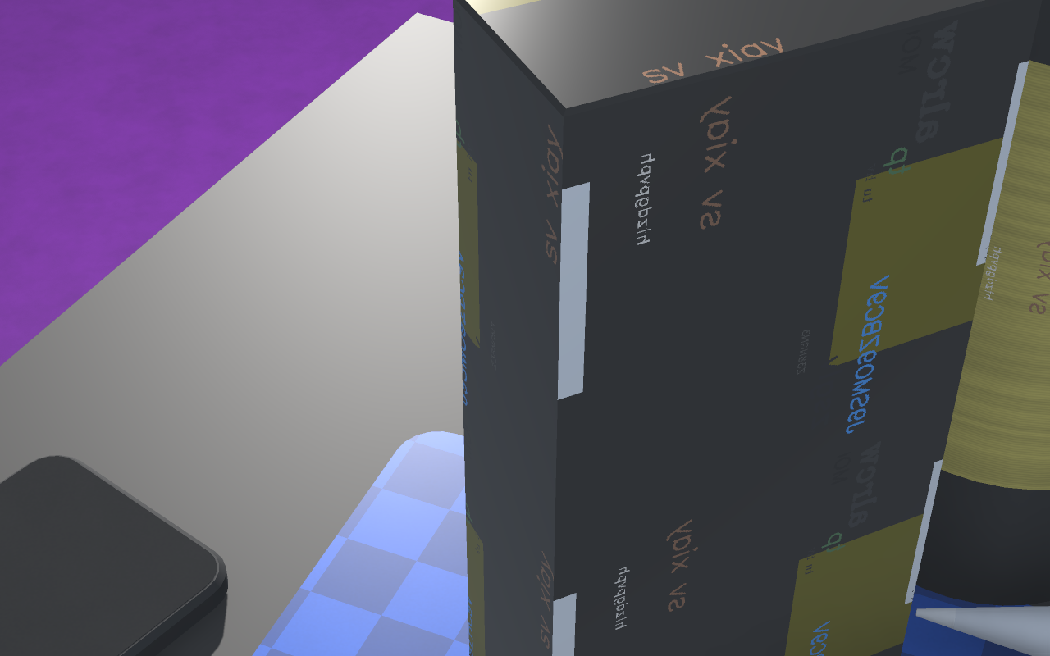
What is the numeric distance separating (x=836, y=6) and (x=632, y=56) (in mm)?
37

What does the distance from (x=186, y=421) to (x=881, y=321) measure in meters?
0.227

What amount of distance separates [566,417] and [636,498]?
0.096 ft

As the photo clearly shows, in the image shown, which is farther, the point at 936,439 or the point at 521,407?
the point at 936,439

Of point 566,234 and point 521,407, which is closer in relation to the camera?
point 566,234

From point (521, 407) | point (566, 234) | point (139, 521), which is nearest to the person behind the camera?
point (566, 234)

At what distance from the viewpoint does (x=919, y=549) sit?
36.9 cm

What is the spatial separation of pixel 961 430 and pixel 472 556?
11.8 centimetres

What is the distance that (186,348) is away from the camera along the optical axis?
50.3cm

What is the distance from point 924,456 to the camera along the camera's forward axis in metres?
0.349

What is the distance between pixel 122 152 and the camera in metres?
2.162

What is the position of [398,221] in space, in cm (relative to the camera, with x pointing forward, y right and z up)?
(55.1, -4.0, 3.4)

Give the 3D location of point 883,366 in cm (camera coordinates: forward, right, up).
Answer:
(32.6, 6.7, -0.7)

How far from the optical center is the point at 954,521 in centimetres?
41.5

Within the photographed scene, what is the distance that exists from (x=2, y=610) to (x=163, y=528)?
0.142 feet

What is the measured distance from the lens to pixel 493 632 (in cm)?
36.6

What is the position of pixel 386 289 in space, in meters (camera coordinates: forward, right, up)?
(0.524, -0.042, 0.012)

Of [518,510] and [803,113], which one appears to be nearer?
[803,113]

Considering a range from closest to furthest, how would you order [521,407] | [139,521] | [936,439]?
[521,407] < [936,439] < [139,521]

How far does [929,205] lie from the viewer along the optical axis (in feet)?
0.998

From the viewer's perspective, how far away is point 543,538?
318 millimetres

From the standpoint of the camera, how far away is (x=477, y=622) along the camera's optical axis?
1.230ft

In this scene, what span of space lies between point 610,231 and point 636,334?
0.078 feet
